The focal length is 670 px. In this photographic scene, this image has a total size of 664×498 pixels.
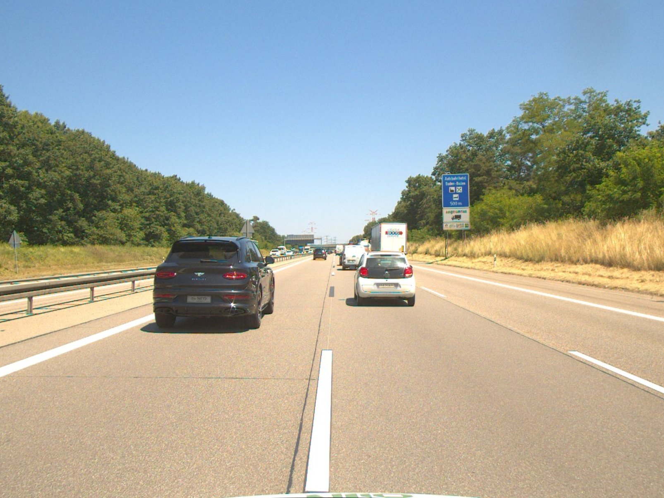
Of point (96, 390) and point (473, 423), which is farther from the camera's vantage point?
point (96, 390)

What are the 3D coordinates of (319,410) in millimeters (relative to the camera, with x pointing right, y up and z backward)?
(-118, -1437, -6272)

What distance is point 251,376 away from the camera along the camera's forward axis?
8.02 m

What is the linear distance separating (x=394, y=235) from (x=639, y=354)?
2115 inches

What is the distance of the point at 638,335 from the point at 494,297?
29.6 feet

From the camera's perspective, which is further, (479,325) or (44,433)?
(479,325)

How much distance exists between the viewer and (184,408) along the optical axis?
638 cm

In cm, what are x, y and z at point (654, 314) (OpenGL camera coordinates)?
(754, -145, -1576)

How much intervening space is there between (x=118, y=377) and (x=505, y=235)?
2061 inches

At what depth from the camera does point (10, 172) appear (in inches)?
3040

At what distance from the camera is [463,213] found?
249ft

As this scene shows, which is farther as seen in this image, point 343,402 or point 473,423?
point 343,402

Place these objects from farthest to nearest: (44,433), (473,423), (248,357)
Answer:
(248,357), (473,423), (44,433)

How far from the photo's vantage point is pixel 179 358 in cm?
925

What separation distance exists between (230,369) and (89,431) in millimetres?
2789

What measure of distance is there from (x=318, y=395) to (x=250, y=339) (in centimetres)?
434

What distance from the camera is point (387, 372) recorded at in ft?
27.0

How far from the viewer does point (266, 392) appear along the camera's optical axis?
7094mm

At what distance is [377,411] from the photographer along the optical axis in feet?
20.6

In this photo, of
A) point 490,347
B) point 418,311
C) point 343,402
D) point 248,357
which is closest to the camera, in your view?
point 343,402

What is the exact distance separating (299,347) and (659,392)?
16.5ft

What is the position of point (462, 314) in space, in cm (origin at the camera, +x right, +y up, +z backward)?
(299, -143, -1531)

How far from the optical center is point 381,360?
30.2ft
